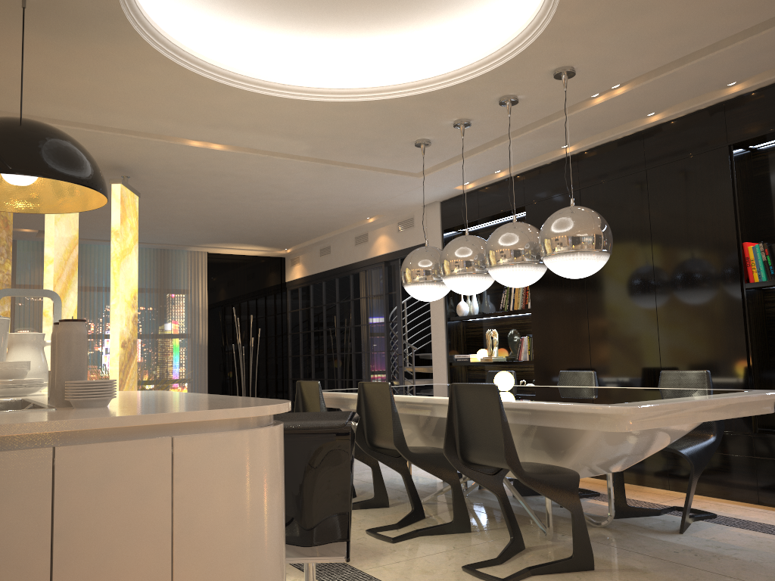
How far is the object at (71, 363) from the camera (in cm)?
163.3
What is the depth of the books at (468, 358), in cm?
679.0
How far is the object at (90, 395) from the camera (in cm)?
157.1
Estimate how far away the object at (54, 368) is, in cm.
172.2
